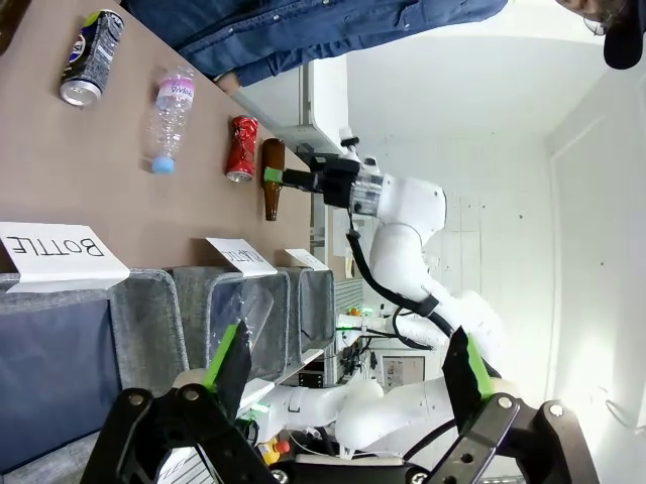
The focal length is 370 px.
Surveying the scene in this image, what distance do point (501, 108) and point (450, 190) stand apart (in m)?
1.028

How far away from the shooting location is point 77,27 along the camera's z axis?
0.318 m

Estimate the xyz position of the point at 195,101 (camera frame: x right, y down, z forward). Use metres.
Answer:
(-0.226, -0.258, 0.585)

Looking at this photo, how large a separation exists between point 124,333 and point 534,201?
140.03 inches

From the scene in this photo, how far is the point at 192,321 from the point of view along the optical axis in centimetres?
47.3

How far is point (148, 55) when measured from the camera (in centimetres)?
45.6

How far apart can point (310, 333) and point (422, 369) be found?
1867 mm

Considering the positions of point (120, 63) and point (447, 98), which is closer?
point (120, 63)

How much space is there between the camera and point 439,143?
3.520 m

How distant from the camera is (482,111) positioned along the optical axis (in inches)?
107.74

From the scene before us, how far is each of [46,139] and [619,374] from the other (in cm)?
280.1

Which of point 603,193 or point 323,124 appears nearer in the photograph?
point 323,124

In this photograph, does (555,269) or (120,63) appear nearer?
(120,63)

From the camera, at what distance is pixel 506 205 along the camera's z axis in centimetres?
320.7

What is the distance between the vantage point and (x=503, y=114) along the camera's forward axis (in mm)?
2697

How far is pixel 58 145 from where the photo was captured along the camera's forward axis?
1.068ft

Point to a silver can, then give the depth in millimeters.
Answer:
(92, 59), 314 millimeters

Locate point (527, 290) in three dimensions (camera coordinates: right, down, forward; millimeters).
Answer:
(1913, 408, 3044)
